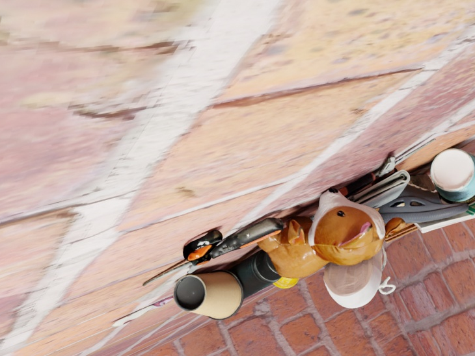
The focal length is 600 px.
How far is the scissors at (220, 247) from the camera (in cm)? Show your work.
Edge pixels: (142, 284), (283, 226)
True size parallel to the image plane ~ 21.0 cm
Size in the image = sqrt((283 - 142)**2 + (284 - 226)**2) = 152 px
Distance from the camera = focal length * true size / size in the image = 600 * 21.0 / 152 = 82.9 cm
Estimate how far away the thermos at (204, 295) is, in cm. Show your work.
Edge pixels: (173, 295), (243, 295)
True size parallel to the image plane ~ 12.3 cm
Size in the image = 243 - 173 = 70 px
Distance from the camera = focal length * true size / size in the image = 600 * 12.3 / 70 = 105.4 cm
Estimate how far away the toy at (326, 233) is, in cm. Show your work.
Edge pixels: (282, 277), (373, 208)
True size parallel to the image plane ~ 16.9 cm
Size in the image = sqrt((373 - 282)**2 + (277 - 208)**2) = 114 px
Distance from the camera = focal length * true size / size in the image = 600 * 16.9 / 114 = 88.9 cm
